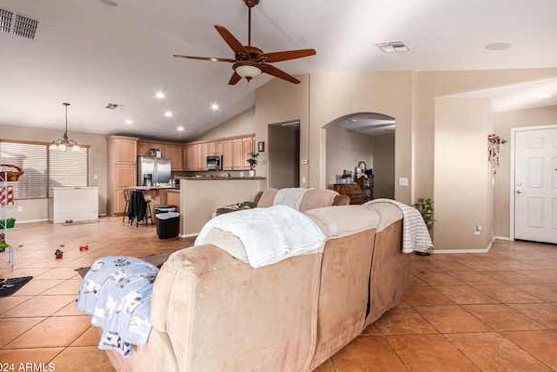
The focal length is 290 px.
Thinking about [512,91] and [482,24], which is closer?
[482,24]

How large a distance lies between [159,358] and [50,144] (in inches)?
334

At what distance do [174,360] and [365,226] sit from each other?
123cm

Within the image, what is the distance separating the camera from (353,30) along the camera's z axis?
3.51m

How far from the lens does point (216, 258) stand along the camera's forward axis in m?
1.07

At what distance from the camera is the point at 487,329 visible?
2.14 metres

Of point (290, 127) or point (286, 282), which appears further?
point (290, 127)

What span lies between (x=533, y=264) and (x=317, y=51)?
4.18 m

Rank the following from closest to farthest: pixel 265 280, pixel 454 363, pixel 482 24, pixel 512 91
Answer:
pixel 265 280 → pixel 454 363 → pixel 482 24 → pixel 512 91

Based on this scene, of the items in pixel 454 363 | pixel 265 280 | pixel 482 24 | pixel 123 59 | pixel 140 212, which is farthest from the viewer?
pixel 140 212

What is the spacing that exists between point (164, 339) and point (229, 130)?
7680mm

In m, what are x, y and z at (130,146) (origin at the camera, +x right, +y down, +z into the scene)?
(-4.21, -1.13, 8.41)

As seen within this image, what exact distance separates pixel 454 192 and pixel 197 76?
5119 millimetres

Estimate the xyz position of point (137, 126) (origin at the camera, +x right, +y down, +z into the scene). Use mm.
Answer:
(-3869, -1620, 8090)

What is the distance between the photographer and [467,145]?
4.49 metres

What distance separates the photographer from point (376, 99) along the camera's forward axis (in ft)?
15.7

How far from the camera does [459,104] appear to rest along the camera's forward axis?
14.7 ft

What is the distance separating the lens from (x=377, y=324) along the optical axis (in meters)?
2.24

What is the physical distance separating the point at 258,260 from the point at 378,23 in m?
3.28

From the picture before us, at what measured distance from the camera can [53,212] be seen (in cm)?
728

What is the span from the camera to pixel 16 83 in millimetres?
5286

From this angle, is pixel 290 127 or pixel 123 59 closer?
pixel 123 59

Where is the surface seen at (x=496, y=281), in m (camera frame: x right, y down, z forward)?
(2.42, 1.06, 3.16)
